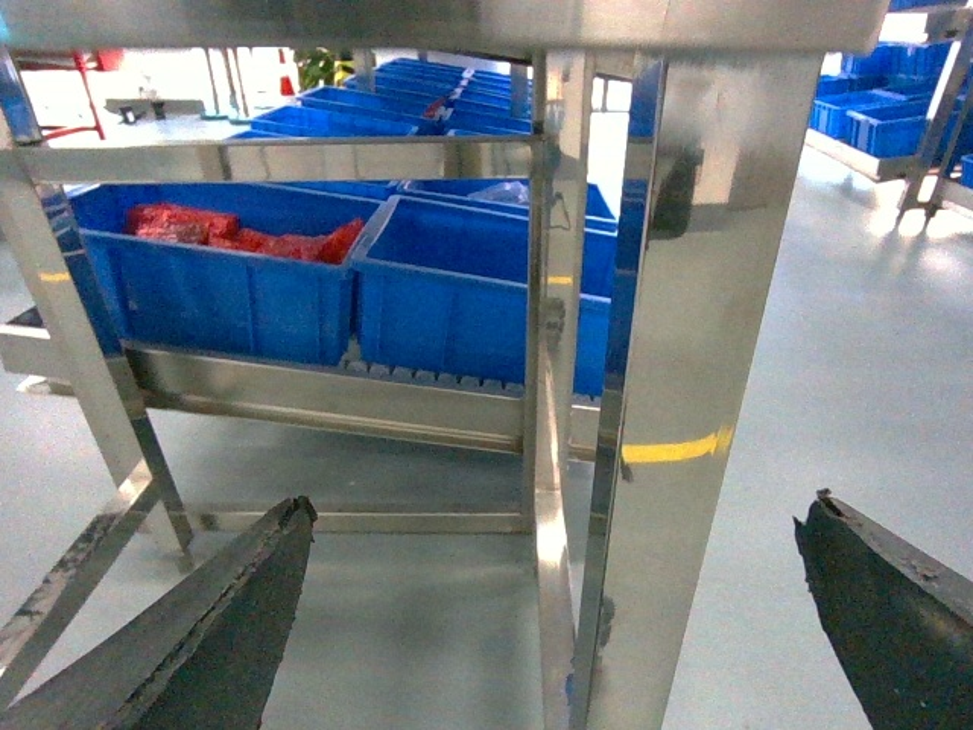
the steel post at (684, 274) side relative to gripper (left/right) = right
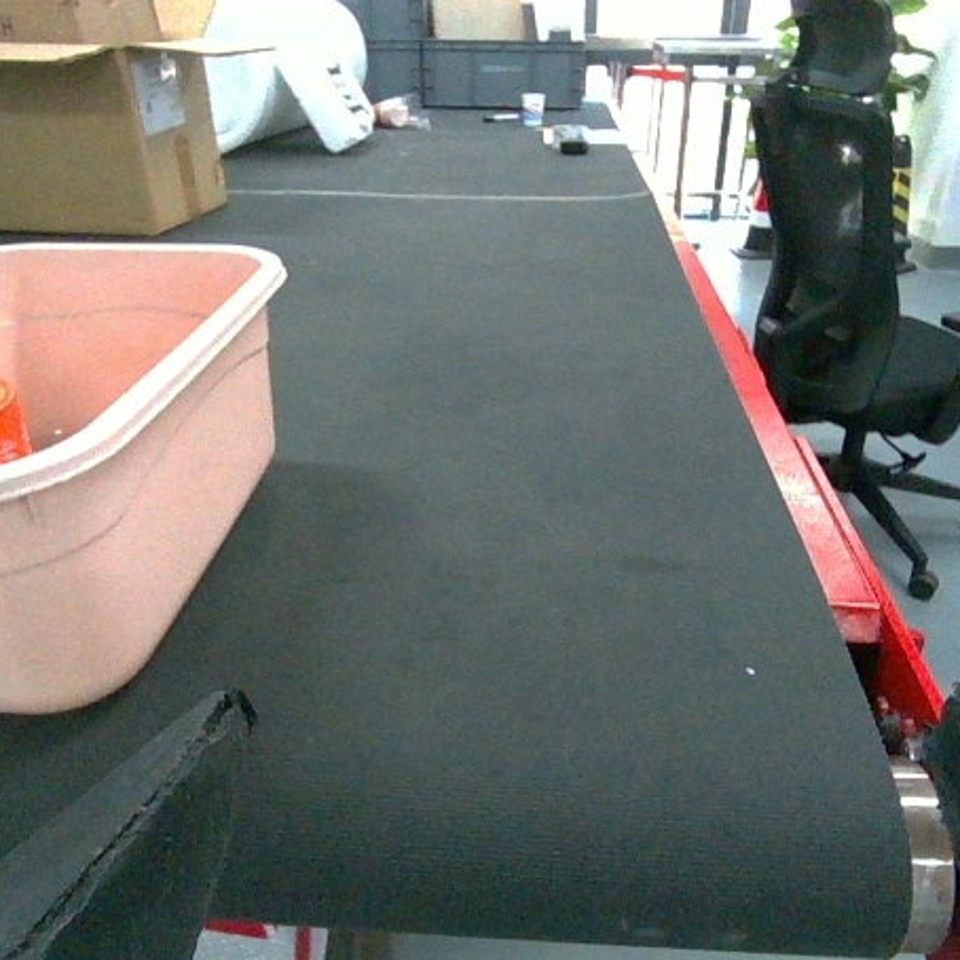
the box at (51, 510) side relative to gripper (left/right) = left
